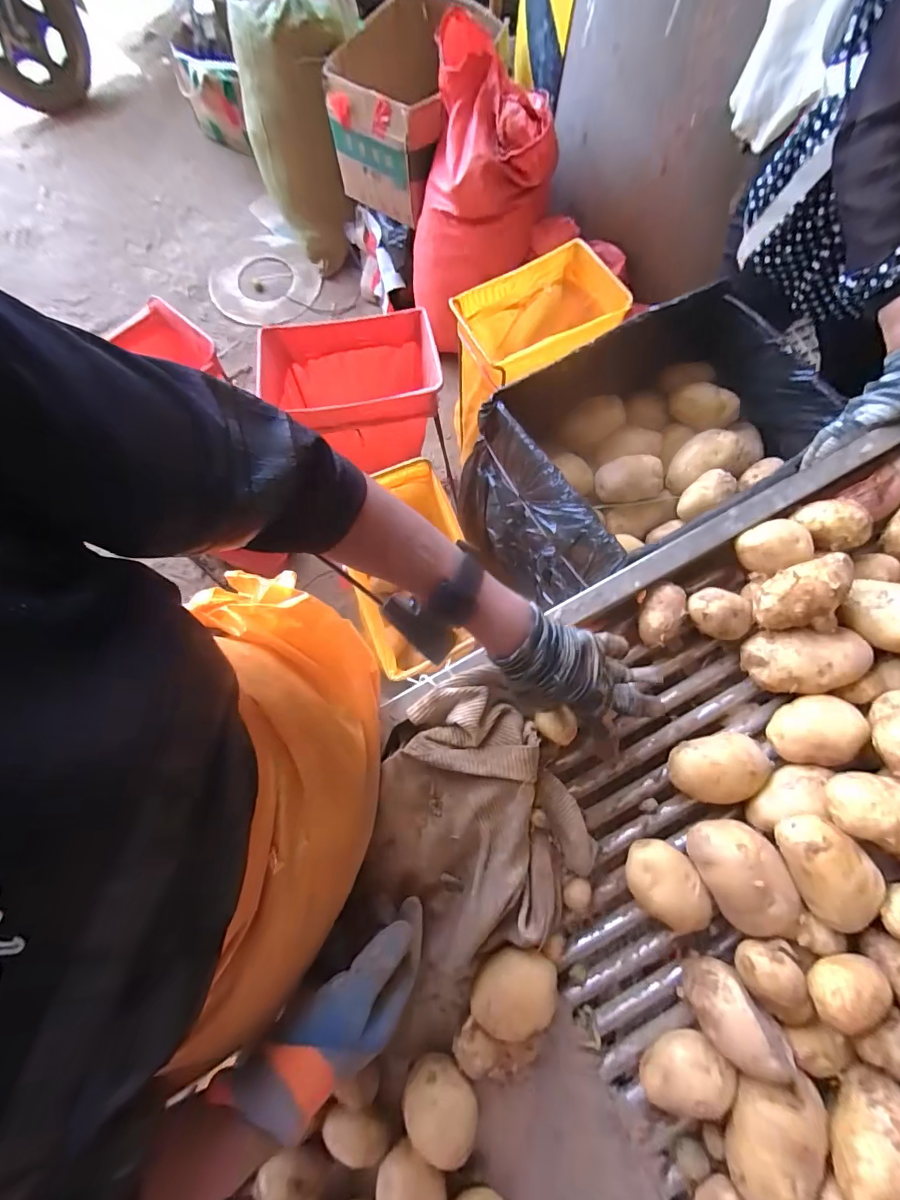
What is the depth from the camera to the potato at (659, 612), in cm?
50.0
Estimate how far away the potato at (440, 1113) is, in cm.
41.3
